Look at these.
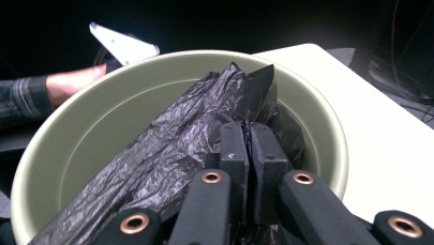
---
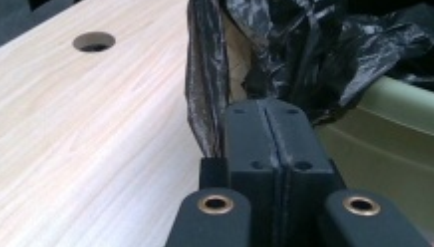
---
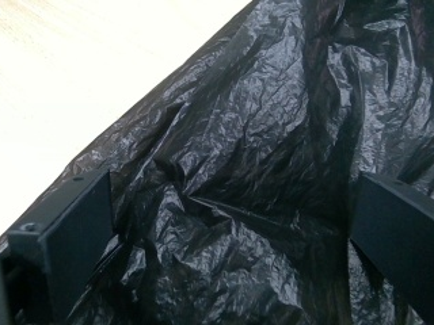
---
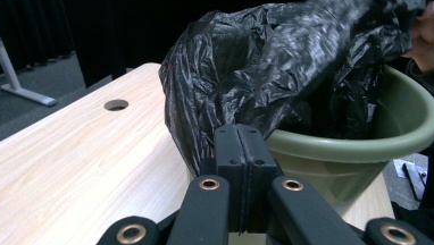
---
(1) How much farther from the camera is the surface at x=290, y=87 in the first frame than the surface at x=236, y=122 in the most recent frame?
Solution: 0.08 meters
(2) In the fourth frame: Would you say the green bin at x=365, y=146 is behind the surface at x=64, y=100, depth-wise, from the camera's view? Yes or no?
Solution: No
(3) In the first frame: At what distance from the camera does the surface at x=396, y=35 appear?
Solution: 1.35 meters
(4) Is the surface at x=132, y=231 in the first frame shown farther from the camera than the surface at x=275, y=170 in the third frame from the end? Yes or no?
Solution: No
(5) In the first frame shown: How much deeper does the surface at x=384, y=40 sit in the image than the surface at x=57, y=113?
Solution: 1.22 meters
